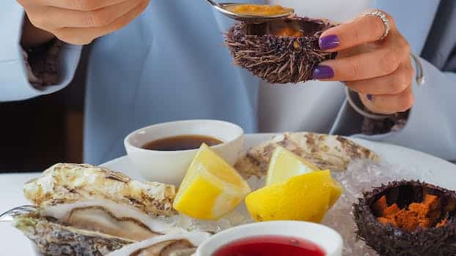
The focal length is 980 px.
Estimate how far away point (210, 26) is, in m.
0.908
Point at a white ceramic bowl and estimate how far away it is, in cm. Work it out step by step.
Pixel: (181, 158)
Opposite edges: (130, 158), (243, 133)
Size in the image = √((243 - 130)² + (158 - 133)²) = 116 px
Actual size ≈ 8.4 cm
Depth = focal length · actual size / size in the image = 980 · 8.4 / 116 = 71.0 cm
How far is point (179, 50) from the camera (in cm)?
91.1
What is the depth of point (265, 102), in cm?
95.5
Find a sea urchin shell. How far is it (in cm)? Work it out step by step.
Pixel: (278, 49)
Opposite edges: (229, 49), (335, 53)
Size in the image = √((335 - 229)² + (53 - 49)²) = 106 px
Actual size ≈ 7.4 cm
Depth = focal length · actual size / size in the image = 980 · 7.4 / 106 = 68.4 cm
